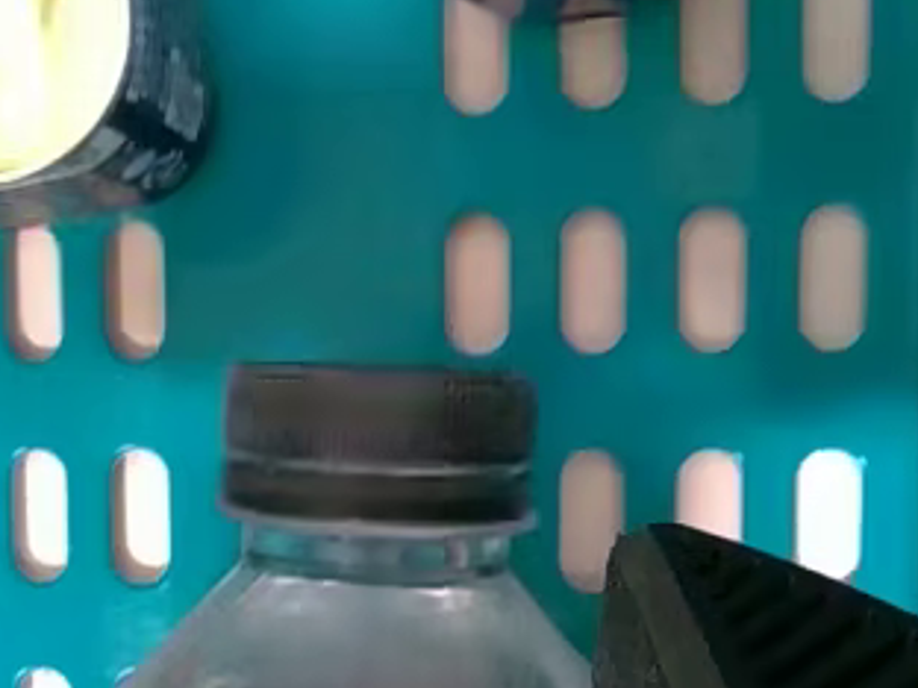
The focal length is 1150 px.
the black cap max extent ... 38 mm
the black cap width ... 18 mm
